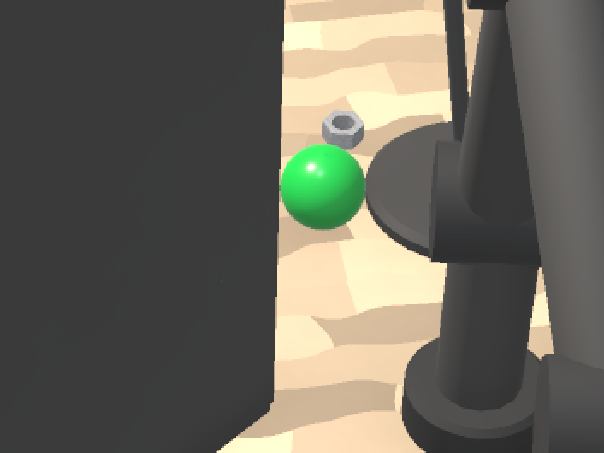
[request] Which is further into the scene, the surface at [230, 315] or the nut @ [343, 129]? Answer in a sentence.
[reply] The nut @ [343, 129] is further away.
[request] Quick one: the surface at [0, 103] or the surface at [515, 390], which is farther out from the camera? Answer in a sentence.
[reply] The more distant is the surface at [515, 390].
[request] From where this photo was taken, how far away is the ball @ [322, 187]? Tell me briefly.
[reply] Roughly 1.36 metres.
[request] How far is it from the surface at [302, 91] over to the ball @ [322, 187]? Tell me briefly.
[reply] About 0.17 metres.
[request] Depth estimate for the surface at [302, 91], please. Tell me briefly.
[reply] 1.51 metres or so.
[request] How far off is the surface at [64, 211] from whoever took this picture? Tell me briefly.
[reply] Depth: 1.02 metres.
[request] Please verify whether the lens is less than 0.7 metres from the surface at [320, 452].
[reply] No.
